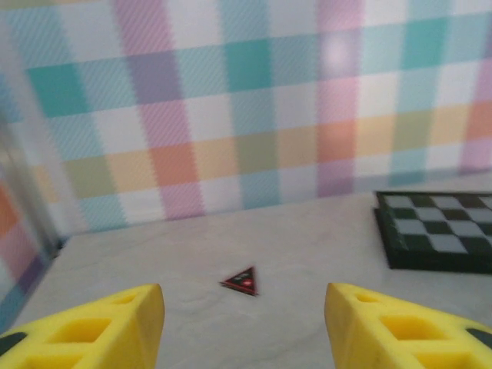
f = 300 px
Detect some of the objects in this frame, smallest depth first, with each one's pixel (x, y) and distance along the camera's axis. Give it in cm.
- black triangular piece: [244, 281]; 47.3 cm
- black checkered board: [434, 231]; 47.9 cm

